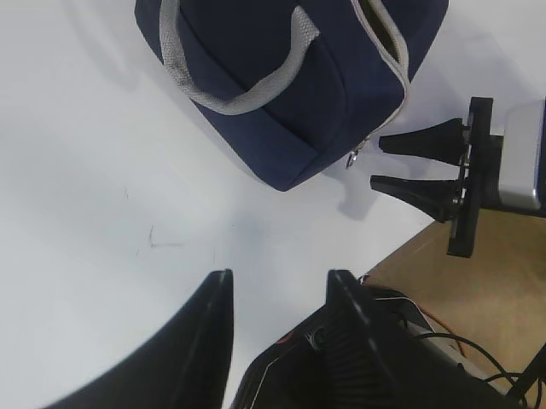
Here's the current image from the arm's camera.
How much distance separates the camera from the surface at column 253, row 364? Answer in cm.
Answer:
Maybe 41.1 cm.
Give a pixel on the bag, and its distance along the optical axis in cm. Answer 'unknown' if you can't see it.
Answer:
column 282, row 102, 27.7 cm
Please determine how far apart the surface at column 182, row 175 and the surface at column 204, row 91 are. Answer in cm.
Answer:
Close to 13.5 cm.
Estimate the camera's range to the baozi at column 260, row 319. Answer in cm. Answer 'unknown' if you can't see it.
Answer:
unknown
